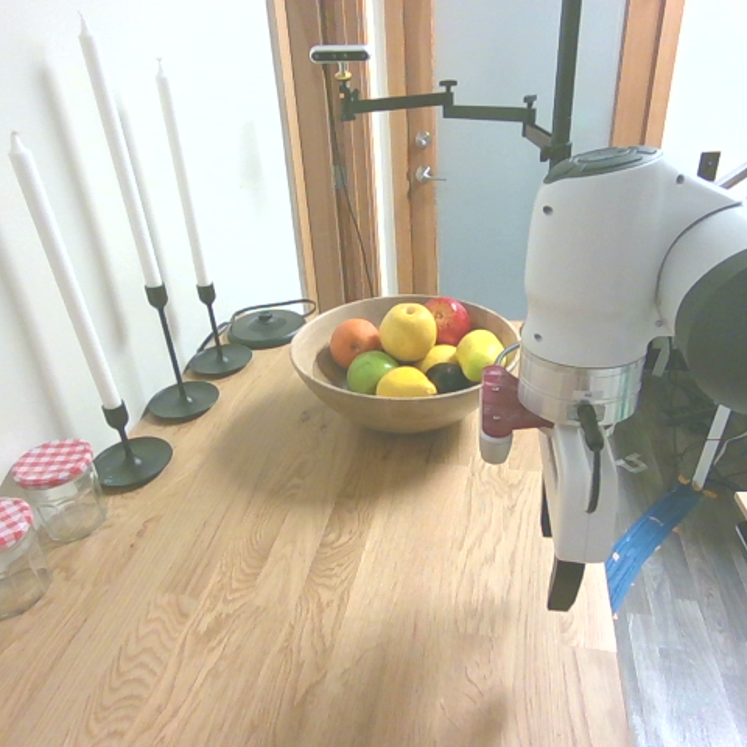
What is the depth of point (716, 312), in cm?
31.8
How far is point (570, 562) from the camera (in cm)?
46.5
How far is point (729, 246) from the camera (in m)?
0.338
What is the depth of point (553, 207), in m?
0.383
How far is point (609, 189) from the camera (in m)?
0.363
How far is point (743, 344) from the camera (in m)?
0.310
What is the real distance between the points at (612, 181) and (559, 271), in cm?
6.0
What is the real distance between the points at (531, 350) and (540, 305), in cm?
3.5
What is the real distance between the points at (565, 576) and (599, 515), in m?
0.106
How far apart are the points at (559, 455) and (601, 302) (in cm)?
10.6
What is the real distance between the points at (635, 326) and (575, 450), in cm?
9.1
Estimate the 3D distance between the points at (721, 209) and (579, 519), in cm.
21.3
